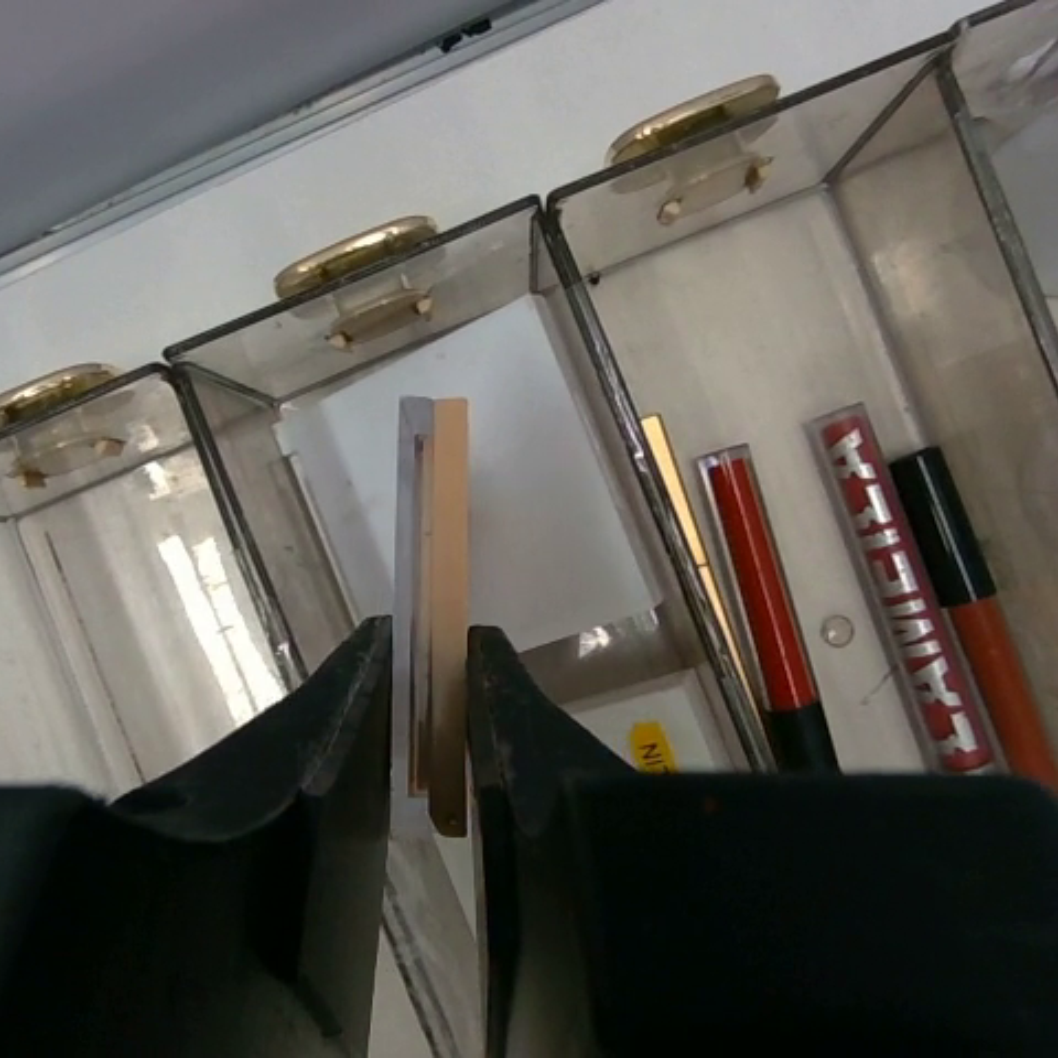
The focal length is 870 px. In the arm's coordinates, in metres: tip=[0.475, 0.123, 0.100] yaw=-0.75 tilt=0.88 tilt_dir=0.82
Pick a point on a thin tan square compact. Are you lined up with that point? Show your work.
Thin tan square compact: at (435, 519)
Where the gripper would land if lowered straight down: (435, 640)
Error right in the image ≈ 0.001 m
Error up in the image ≈ 0.021 m
Image right, in the arm's axes = (cos(yaw), sin(yaw)) = (cos(-0.75), sin(-0.75)) = (0.732, -0.682)
Image up, in the arm's axes = (-sin(yaw), cos(yaw)) = (0.682, 0.732)
Move = error right * image right + error up * image up = 0.001 * (0.732, -0.682) + 0.021 * (0.682, 0.732) = (0.015, 0.015) m
Target = tip + move = (0.475, 0.123) + (0.015, 0.015) = (0.490, 0.138) m
Distance to move = sqrt(0.015^2 + 0.015^2) = 0.021 m
Lined up (within 0.02 m)? 0.021 >= 0.02, so no
